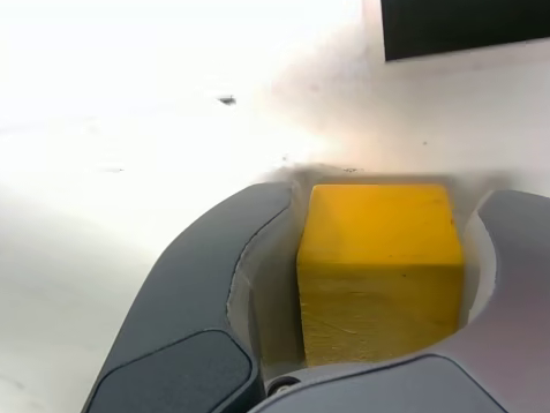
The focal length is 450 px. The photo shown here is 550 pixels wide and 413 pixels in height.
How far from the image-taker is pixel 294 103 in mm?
152

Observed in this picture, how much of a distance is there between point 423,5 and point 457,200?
67 mm

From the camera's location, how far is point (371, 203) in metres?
0.130

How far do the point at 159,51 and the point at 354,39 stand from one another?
0.063 metres

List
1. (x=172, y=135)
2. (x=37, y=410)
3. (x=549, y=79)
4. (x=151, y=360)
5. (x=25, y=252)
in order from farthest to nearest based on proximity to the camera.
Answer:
(x=37, y=410)
(x=25, y=252)
(x=172, y=135)
(x=549, y=79)
(x=151, y=360)

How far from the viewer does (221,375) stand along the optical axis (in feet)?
0.223

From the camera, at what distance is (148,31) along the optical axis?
0.148 meters

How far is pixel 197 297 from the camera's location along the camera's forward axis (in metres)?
0.083

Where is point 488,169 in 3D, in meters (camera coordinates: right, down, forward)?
(0.074, -0.013, 0.152)

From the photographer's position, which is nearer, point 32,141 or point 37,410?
point 32,141

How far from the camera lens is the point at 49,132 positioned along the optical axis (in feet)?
0.562

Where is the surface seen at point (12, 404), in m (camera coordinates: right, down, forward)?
(-0.151, 0.114, 0.260)

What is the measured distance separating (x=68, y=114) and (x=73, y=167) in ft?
0.069

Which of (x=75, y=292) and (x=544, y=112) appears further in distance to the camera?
(x=75, y=292)

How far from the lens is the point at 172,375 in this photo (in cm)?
6.9

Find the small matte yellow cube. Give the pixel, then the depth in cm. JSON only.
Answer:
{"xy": [379, 268], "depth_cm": 10.9}

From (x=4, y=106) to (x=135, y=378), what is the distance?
140 millimetres

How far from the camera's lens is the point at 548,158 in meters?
0.147
